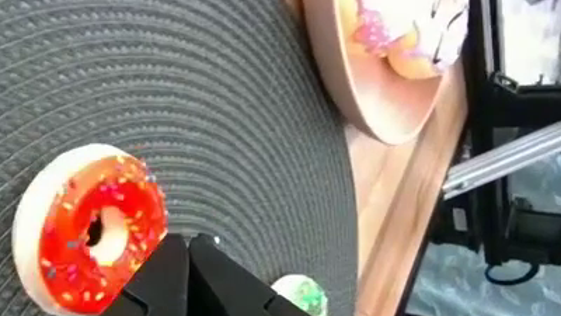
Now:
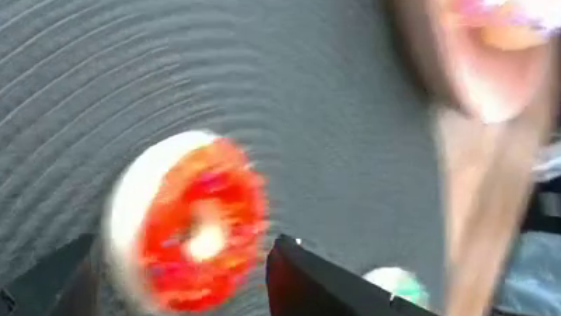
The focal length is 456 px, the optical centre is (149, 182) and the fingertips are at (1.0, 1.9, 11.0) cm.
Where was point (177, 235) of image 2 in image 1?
[78, 239]
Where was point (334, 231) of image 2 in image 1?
[245, 238]
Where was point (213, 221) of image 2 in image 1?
[114, 227]
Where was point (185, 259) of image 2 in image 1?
[85, 263]
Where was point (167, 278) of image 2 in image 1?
[67, 280]
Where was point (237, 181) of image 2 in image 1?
[140, 192]
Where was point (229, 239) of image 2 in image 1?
[129, 245]
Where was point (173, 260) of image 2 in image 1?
[73, 263]
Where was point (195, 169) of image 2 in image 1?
[98, 179]
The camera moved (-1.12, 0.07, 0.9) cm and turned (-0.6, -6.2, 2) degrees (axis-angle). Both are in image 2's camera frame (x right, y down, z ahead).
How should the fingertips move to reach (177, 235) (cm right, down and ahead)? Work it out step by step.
In image 1: (78, 239)
Lens distortion: small
With the camera's turn undone = (78, 239) rotated by (0.6, 6.2, -2) degrees = (130, 235)
Disparity in x = 130 - 177 = -47 px
Pixels from centre = 130 - 149 = -19 px
Depth = (focal length * move right - pixels from centre * move ahead) / disparity = (456 * (-1.12) - (-19) * 0.9) / (-47) = (-510.72 - (-17.1)) / (-47) = -493.62 / (-47) = 10.5 cm
Right of the camera = (x - centre x) * depth / focal length = (177 - 149) * 10.5 / 456 = 0.6 cm
Down from the camera = (y - centre y) * depth / focal length = (235 - 182) * 10.5 / 456 = 1.2 cm
From the fingertips = (right, down, depth) - fingertips = (0.6, 1.2, 10.5) - (1.0, 1.9, 11.0) = (-0.4, -0.7, -0.5) cm
Would the fingertips close on that exact spot? yes
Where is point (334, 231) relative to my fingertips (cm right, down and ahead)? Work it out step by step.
In image 1: (245, 238)
Lens distortion: small
With the camera's turn undone = (245, 238) rotated by (0.6, 6.2, -2) degrees = (300, 230)
Disparity in x = 300 - 334 = -34 px
Pixels from centre = 300 - 149 = 151 px
Depth = (focal length * move right - pixels from centre * move ahead) / disparity = (456 * (-1.12) - 151 * 0.9) / (-34) = (-510.72 - 135.9) / (-34) = -646.62 / (-34) = 19.0 cm
Right of the camera = (x - centre x) * depth / focal length = (334 - 149) * 19.0 / 456 = 7.7 cm
Down from the camera = (y - centre y) * depth / focal length = (231 - 182) * 19.0 / 456 = 2.0 cm
From the fingertips = (right, down, depth) - fingertips = (7.7, 2.0, 19.0) - (1.0, 1.9, 11.0) = (6.7, 0.1, 8.0) cm
Would the fingertips close on that exact spot? no
